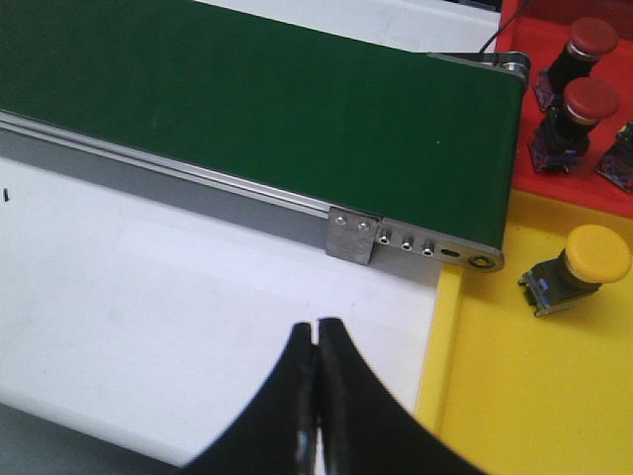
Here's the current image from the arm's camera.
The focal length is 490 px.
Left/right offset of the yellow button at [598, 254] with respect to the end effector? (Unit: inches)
6.5 to the right
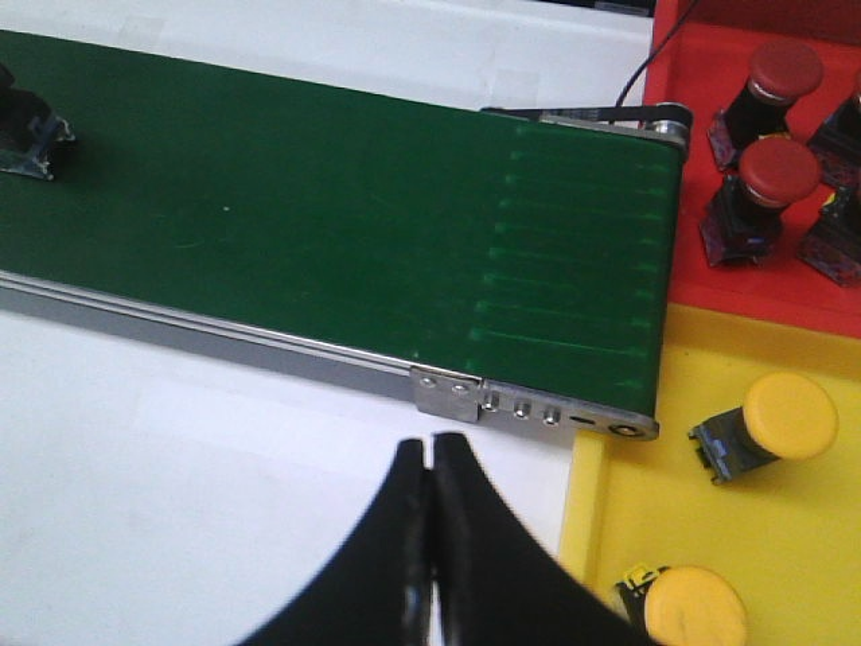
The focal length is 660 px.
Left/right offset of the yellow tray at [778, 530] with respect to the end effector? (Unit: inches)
6.8 to the right
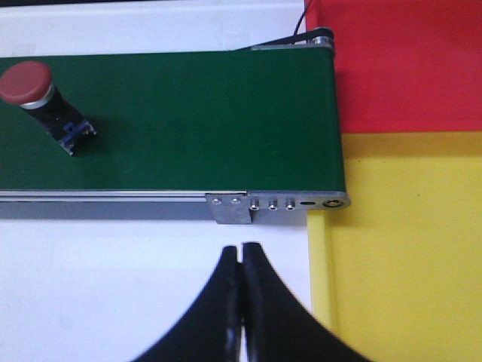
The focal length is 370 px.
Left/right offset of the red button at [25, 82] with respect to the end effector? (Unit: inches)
6.0 to the left
